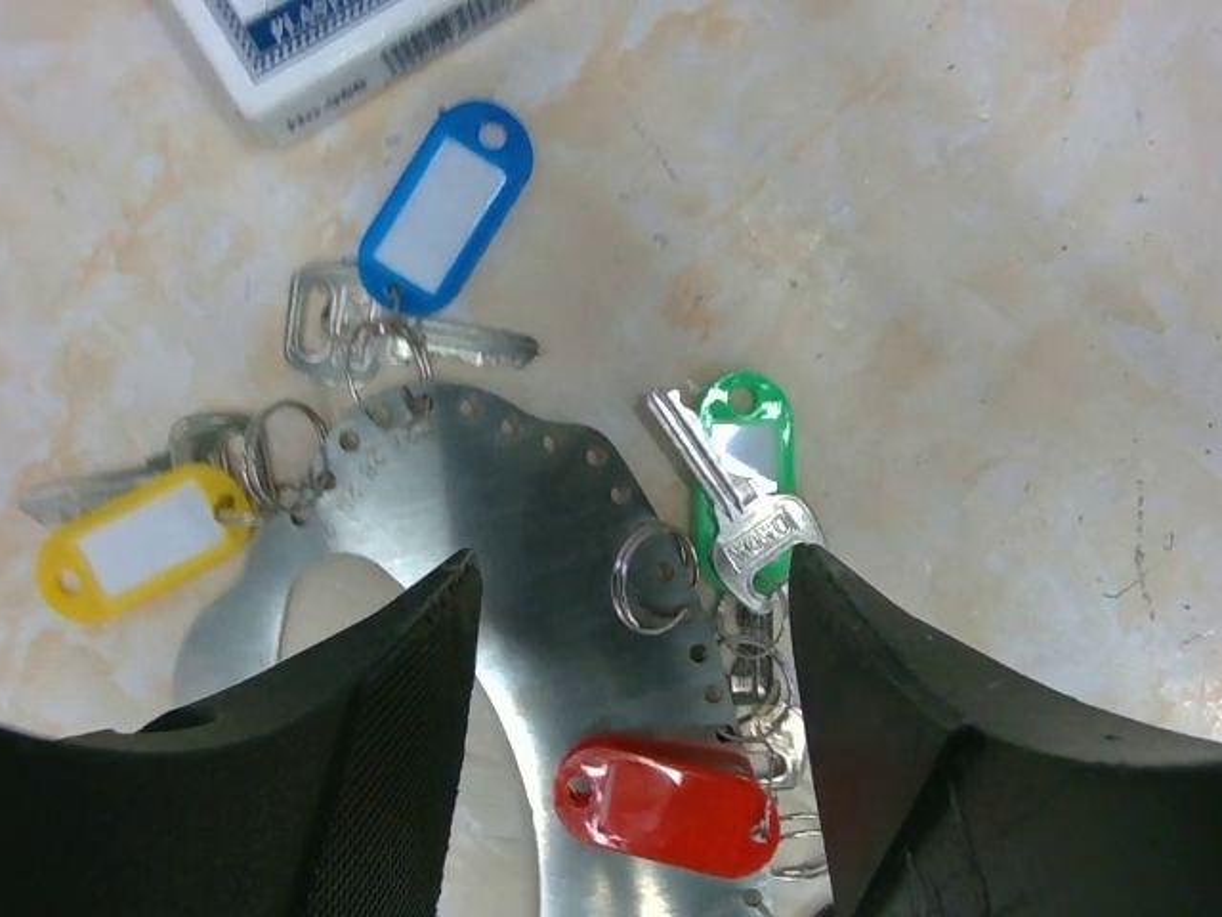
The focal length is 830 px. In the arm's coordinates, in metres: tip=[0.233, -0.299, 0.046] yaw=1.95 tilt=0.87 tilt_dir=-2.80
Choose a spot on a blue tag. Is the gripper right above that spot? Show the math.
Blue tag: pixel (466, 176)
Where the gripper would land: (632, 547)
Error right in the picture ≈ -0.036 m
Error up in the picture ≈ 0.078 m
Picture right, in the arm's axes = (cos(yaw), sin(yaw)) = (cos(1.95), sin(1.95)) = (-0.370, 0.929)
Picture up, in the arm's axes = (-sin(yaw), cos(yaw)) = (-0.929, -0.370)
Move = error right · picture right + error up · picture up = -0.036 · (-0.370, 0.929) + 0.078 · (-0.929, -0.370) = (-0.059, -0.062) m
Goal = tip + move = (0.233, -0.299) + (-0.059, -0.062) = (0.174, -0.361) m
Distance to move = √((-0.059)² + (-0.062)²) = 0.086 m
Lined up (within 0.02 m)? 0.086 ≥ 0.02, so no
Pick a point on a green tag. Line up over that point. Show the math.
Green tag: pixel (747, 415)
Where the gripper would land: (632, 547)
Error right in the picture ≈ 0.025 m
Error up in the picture ≈ 0.029 m
Picture right, in the arm's axes = (cos(yaw), sin(yaw)) = (cos(1.95), sin(1.95)) = (-0.370, 0.929)
Picture up, in the arm's axes = (-sin(yaw), cos(yaw)) = (-0.929, -0.370)
Move = error right · picture right + error up · picture up = 0.025 · (-0.370, 0.929) + 0.029 · (-0.929, -0.370) = (-0.036, 0.012) m
Goal = tip + move = (0.233, -0.299) + (-0.036, 0.012) = (0.197, -0.287) m
Distance to move = √((-0.036)² + 0.012²) = 0.038 m
Lined up to begin with (within 0.02 m)? 0.038 ≥ 0.02, so no
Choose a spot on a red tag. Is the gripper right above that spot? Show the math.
Red tag: pixel (663, 801)
Where the gripper would land: (632, 547)
Error right in the picture ≈ 0.007 m
Error up in the picture ≈ -0.053 m
Picture right, in the arm's axes = (cos(yaw), sin(yaw)) = (cos(1.95), sin(1.95)) = (-0.370, 0.929)
Picture up, in the arm's axes = (-sin(yaw), cos(yaw)) = (-0.929, -0.370)
Move = error right · picture right + error up · picture up = 0.007 · (-0.370, 0.929) + (-0.053) · (-0.929, -0.370) = (0.047, 0.026) m
Goal = tip + move = (0.233, -0.299) + (0.047, 0.026) = (0.280, -0.273) m
Distance to move = √(0.047² + 0.026²) = 0.054 m
Lined up (within 0.02 m)? 0.054 ≥ 0.02, so no
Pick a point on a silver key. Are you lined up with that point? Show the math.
Silver key: pixel (67, 497)
Where the gripper would land: (632, 547)
Error right in the picture ≈ -0.121 m
Error up in the picture ≈ 0.010 m
Picture right, in the arm's axes = (cos(yaw), sin(yaw)) = (cos(1.95), sin(1.95)) = (-0.370, 0.929)
Picture up, in the arm's axes = (-sin(yaw), cos(yaw)) = (-0.929, -0.370)
Move = error right · picture right + error up · picture up = -0.121 · (-0.370, 0.929) + 0.010 · (-0.929, -0.370) = (0.035, -0.116) m
Goal = tip + move = (0.233, -0.299) + (0.035, -0.116) = (0.268, -0.415) m
Distance to move = √(0.035² + (-0.116)²) = 0.121 m
Lined up (within 0.02 m)? 0.121 ≥ 0.02, so no
